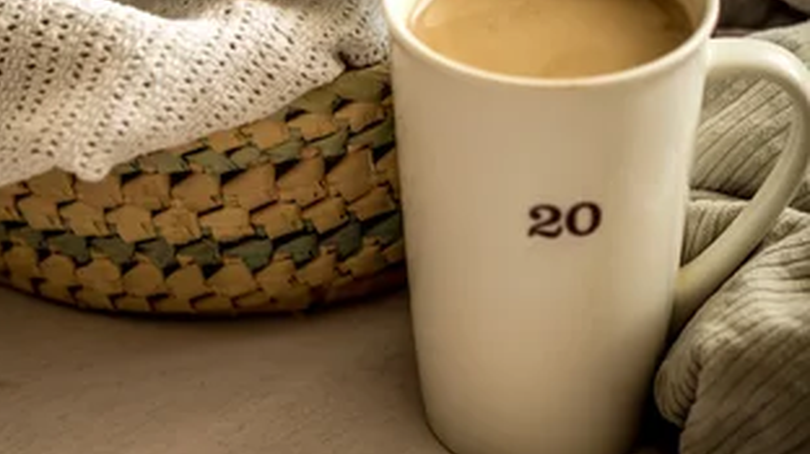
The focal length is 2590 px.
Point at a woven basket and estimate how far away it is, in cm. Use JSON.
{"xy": [193, 214], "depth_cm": 78.4}
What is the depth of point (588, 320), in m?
0.735
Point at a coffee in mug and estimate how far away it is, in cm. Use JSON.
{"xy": [551, 19], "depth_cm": 72.6}
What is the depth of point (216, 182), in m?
0.776
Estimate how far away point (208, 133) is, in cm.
75.4
